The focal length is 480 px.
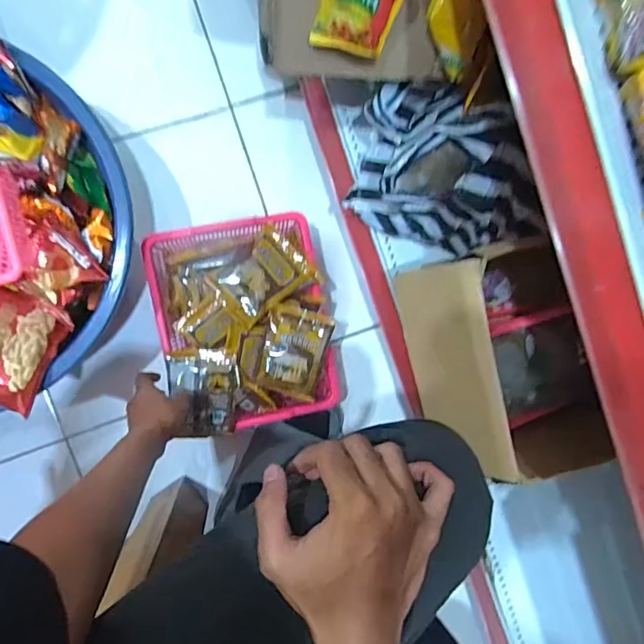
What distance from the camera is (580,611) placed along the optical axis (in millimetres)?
754

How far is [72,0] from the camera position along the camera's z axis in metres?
0.72

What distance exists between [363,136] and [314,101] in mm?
86

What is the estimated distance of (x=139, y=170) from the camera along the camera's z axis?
733mm

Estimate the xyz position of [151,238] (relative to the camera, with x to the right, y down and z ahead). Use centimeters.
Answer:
(-23.7, -11.6, 67.4)

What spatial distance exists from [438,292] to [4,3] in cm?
74.8

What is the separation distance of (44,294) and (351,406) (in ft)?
1.57

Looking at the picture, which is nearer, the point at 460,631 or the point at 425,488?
the point at 425,488

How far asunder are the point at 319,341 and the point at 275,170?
29.7cm

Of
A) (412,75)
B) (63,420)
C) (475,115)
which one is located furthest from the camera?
(63,420)

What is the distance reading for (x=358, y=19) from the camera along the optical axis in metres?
0.45

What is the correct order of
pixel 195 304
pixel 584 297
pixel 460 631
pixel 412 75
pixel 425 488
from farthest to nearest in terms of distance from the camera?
pixel 460 631 → pixel 195 304 → pixel 412 75 → pixel 584 297 → pixel 425 488

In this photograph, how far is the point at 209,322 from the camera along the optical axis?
0.67 m

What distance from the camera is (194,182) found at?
0.76 m

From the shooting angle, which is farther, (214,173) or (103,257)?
(214,173)

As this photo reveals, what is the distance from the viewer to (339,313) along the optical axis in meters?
0.80

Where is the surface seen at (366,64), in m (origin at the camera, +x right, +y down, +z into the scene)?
(0.047, -0.271, 0.511)

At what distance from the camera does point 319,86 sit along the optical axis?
67.1 cm

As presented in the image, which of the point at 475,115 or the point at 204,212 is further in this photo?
the point at 204,212

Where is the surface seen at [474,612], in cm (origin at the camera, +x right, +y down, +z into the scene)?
(26.6, 50.6, 84.5)

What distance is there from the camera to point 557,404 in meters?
0.59

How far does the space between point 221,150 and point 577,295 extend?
0.58 m

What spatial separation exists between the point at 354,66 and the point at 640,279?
1.161 feet
